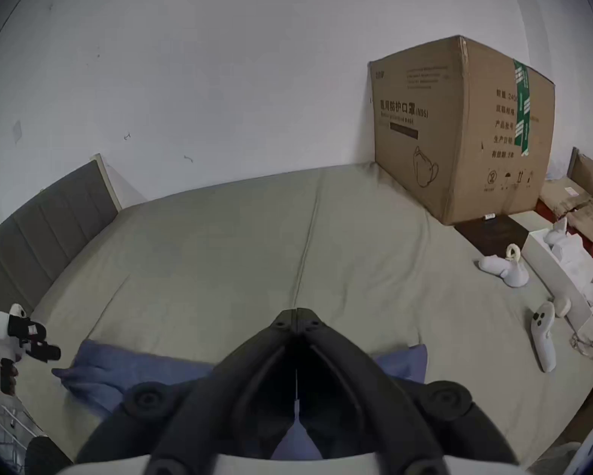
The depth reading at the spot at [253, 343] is 8.0 centimeters.
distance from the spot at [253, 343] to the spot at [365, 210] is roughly 59.1 centimeters
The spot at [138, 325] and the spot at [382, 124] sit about 109.2 centimeters from each other.
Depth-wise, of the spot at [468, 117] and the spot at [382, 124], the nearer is the spot at [468, 117].
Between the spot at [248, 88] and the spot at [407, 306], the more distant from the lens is the spot at [248, 88].
